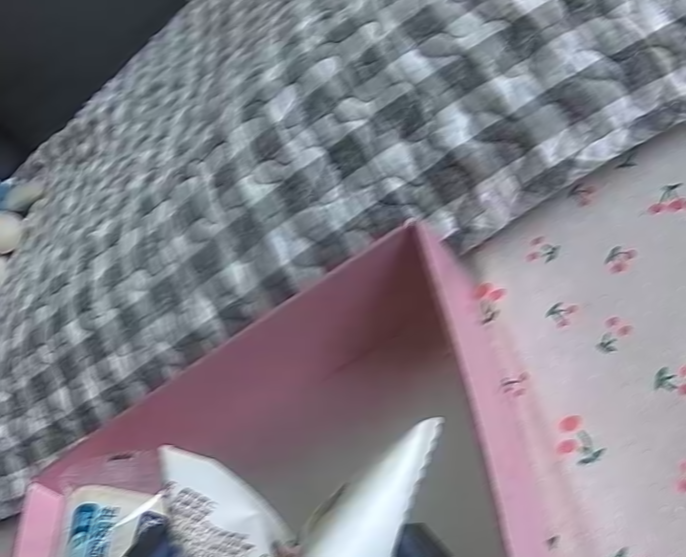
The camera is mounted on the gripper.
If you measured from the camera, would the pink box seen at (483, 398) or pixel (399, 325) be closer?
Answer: the pink box seen at (483, 398)
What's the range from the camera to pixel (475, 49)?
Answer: 28.6 centimeters
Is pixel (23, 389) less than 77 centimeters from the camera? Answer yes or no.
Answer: yes
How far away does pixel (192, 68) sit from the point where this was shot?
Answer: 55.9 centimeters
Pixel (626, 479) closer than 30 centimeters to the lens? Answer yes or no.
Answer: yes
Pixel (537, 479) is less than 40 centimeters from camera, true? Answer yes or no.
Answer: yes
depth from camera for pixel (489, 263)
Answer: 29.2 centimeters
